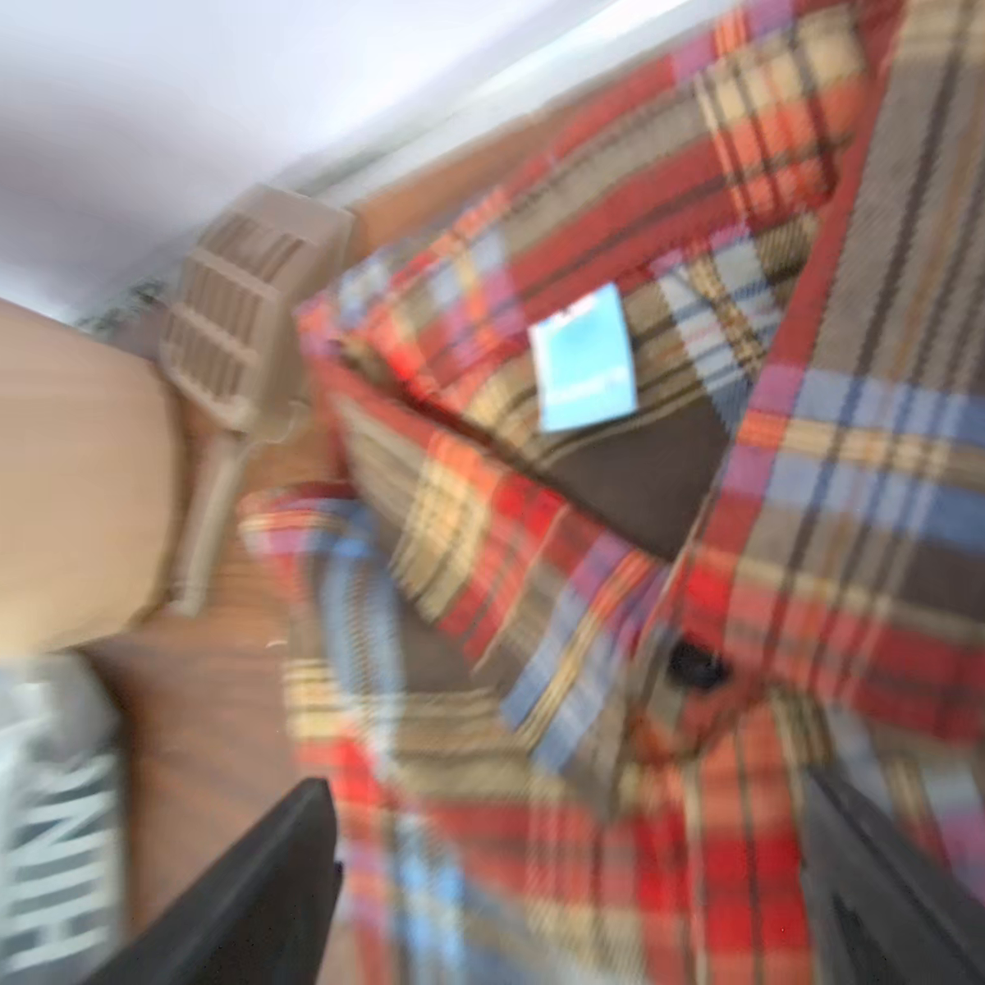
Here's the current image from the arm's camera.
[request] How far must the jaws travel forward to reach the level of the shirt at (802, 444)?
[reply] around 3.9cm
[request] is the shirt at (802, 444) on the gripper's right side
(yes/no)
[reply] yes
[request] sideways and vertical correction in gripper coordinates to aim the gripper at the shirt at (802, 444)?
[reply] 5.0cm right, 4.7cm up
